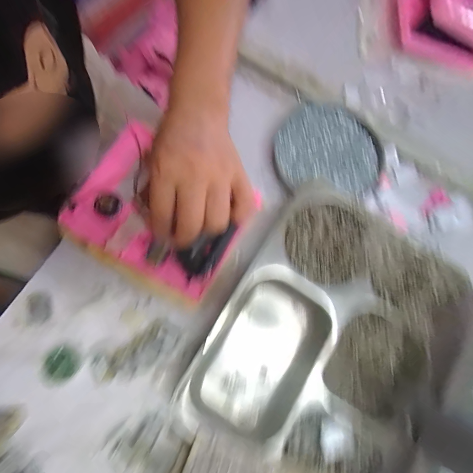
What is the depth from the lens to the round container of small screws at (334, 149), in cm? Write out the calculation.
Edges: (271, 153), (384, 153)
True size across the view ≈ 14.3 cm
Size in pixels = 384 - 271 = 113 px
Focal length ≈ 280 px
Distance = focal length * true size / size in pixels = 280 * 14.3 / 113 = 35.4 cm
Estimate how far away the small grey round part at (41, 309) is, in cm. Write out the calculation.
Edges: (39, 292), (39, 324)
True size across the view ≈ 3.4 cm
Size in pixels = 324 - 292 = 32 px
Distance = focal length * true size / size in pixels = 280 * 3.4 / 32 = 29.8 cm
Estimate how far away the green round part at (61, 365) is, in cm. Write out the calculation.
Edges: (42, 363), (80, 363)
True size across the view ≈ 3.8 cm
Size in pixels = 80 - 42 = 38 px
Distance = focal length * true size / size in pixels = 280 * 3.8 / 38 = 28.0 cm
